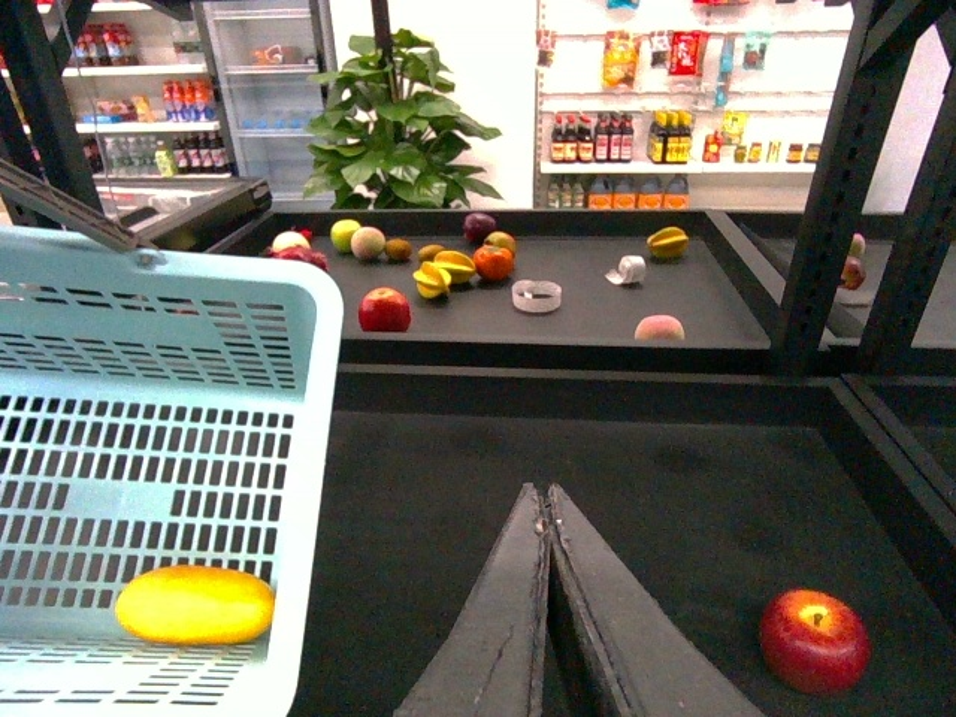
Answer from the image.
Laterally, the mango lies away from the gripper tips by twenty-two centimetres to the left.
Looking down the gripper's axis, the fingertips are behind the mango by twenty-one centimetres.
